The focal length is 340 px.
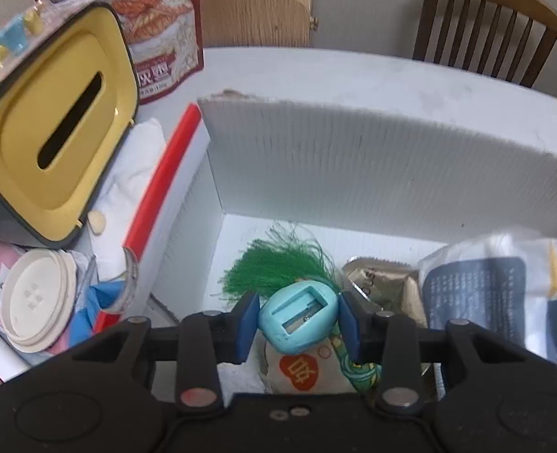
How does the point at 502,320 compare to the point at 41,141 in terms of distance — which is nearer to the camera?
the point at 502,320

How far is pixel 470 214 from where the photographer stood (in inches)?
7.47

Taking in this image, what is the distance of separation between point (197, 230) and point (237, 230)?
57 mm

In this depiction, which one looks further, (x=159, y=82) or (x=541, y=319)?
(x=159, y=82)

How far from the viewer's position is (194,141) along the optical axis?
157mm

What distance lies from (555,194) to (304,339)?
17.3 centimetres

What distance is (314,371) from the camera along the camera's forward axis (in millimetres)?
154

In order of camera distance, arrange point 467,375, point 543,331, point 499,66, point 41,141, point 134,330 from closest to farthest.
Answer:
point 467,375
point 134,330
point 543,331
point 41,141
point 499,66

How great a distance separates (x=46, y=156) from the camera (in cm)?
17.8

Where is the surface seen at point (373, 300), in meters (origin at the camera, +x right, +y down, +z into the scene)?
(0.053, 0.042, 0.182)

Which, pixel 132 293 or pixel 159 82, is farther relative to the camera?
pixel 159 82

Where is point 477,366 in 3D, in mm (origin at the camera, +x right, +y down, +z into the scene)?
(45, 33, 63)

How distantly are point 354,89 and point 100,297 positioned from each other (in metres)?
0.299

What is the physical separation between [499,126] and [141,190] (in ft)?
1.195

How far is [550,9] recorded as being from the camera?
502mm

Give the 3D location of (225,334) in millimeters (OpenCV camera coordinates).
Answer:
(-17, 33, 101)

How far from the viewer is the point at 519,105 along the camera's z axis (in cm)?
32.3

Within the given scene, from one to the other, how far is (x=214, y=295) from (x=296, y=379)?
0.302 ft

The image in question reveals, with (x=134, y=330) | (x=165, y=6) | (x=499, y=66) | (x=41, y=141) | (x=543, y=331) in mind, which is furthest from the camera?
(x=499, y=66)

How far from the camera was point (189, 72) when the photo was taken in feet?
1.033

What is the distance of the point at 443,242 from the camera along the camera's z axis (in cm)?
22.0

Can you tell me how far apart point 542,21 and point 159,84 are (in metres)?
0.901

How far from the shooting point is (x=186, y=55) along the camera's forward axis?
0.949 feet
